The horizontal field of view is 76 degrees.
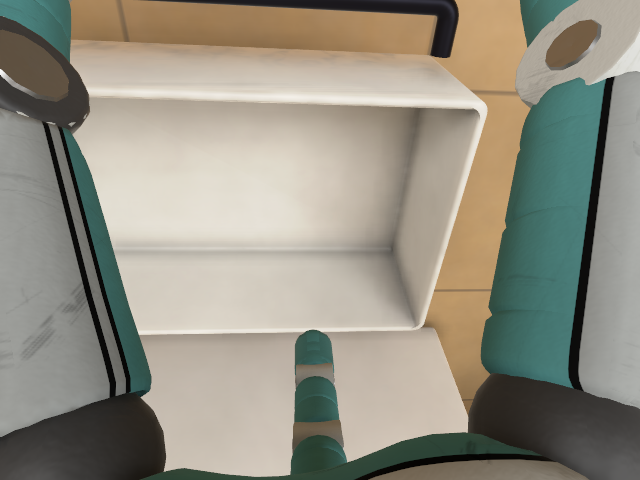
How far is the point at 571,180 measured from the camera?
0.05 metres

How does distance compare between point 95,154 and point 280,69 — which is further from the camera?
point 95,154

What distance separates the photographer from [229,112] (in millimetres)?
478

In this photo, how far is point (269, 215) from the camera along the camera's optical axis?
1.860ft

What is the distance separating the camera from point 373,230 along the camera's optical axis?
59.4 cm

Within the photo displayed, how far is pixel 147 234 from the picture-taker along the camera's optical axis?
57.2 cm

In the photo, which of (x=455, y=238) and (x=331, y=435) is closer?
(x=331, y=435)

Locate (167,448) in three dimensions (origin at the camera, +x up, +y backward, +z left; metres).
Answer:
(-0.300, -0.593, 0.219)

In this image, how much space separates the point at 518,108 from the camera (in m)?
0.56

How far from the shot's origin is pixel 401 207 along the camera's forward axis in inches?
22.27

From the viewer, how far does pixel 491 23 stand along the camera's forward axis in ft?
1.62

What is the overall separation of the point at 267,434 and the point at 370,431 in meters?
0.16

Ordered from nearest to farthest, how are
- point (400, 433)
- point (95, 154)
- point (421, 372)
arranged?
point (95, 154)
point (400, 433)
point (421, 372)

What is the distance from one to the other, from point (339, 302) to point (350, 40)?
0.32 meters

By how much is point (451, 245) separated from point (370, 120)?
0.30m

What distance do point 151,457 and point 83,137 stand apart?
1.743ft

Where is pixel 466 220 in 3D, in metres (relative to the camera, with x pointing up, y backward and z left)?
(0.032, -0.667, -0.237)

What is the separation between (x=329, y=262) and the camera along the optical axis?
58.5 centimetres

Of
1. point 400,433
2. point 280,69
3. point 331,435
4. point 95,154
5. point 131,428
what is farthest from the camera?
point 400,433

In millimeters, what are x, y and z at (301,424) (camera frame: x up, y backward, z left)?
(-68, -152, 7)

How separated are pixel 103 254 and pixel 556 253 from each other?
0.174ft

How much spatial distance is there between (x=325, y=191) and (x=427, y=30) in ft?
0.75
